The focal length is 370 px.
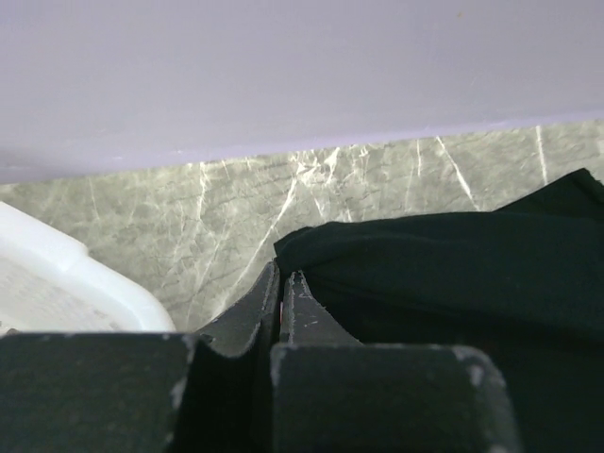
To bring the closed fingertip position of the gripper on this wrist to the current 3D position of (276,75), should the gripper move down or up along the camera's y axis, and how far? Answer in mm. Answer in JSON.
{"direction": "up", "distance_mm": 118}

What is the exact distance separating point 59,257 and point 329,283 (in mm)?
120

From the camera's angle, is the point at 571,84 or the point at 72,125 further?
the point at 571,84

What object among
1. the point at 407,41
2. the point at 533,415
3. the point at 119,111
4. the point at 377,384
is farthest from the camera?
the point at 119,111

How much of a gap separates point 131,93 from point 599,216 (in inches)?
12.96

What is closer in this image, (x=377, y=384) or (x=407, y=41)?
(x=377, y=384)

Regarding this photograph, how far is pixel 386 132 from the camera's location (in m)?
0.306

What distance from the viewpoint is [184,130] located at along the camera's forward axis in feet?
0.920

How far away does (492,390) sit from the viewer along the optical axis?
0.031 m

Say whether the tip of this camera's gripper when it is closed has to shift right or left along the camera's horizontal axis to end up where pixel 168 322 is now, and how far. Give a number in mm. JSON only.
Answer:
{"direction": "left", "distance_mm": 43}

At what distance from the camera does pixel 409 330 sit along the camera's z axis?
0.201 meters

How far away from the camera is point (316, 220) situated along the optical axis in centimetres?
26.9

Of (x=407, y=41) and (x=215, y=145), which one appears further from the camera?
(x=215, y=145)

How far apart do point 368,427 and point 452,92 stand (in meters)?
0.295

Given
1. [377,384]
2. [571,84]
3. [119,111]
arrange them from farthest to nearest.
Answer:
[571,84] > [119,111] > [377,384]

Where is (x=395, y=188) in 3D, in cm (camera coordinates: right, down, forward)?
(7.3, -3.1, 28.4)

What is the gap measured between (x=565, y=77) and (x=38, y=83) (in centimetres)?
36.7

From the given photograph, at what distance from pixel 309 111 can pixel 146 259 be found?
0.517ft

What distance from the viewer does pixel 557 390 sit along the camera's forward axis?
0.636 feet

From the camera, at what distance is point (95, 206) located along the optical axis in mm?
267

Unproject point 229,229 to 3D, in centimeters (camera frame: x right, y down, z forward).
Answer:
(-5.0, 0.1, 26.3)

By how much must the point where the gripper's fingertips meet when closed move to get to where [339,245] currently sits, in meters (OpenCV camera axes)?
(0.025, -0.009, 0.037)

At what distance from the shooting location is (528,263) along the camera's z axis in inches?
8.24

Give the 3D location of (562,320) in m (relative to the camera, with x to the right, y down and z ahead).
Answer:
(0.143, 0.050, 0.199)

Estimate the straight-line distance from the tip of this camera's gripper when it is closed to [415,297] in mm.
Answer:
84

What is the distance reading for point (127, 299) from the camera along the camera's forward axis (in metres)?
0.135

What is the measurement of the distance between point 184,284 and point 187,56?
0.143 meters
